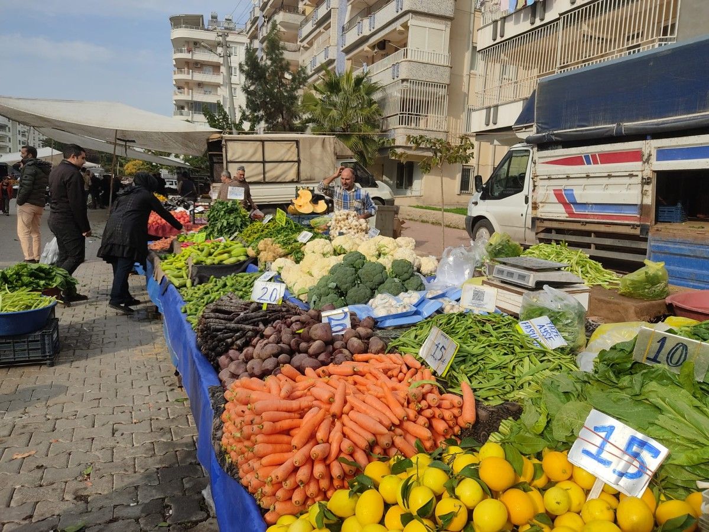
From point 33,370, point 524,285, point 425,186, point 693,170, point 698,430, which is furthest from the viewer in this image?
point 425,186

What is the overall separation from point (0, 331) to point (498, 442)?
16.5ft

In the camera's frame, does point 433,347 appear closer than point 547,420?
No

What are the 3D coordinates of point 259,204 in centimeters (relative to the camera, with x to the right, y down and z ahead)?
(-289, -187, 1415)

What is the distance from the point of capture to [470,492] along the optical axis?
5.32ft

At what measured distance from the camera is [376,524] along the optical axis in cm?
168

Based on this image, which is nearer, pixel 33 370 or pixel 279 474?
pixel 279 474

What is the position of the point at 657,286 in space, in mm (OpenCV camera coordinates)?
(2821, 190, 4344)

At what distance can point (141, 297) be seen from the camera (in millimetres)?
8352

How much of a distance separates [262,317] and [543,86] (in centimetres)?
712

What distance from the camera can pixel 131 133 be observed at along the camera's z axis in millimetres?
13633

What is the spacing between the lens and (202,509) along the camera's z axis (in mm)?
2996

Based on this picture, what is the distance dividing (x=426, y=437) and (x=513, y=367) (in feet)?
2.90

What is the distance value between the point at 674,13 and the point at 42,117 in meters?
17.0

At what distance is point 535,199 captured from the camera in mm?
8742

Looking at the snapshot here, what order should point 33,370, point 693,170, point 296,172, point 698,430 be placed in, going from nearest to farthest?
1. point 698,430
2. point 33,370
3. point 693,170
4. point 296,172

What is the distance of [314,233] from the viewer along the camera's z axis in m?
7.04

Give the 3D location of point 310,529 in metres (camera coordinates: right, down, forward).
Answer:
(-0.17, 0.99, 1.76)

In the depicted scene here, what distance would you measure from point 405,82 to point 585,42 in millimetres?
11644

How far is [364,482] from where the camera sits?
6.10 feet

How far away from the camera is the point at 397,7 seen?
25.5 m

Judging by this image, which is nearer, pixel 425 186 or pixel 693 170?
pixel 693 170

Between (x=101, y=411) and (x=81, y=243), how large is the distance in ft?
13.0
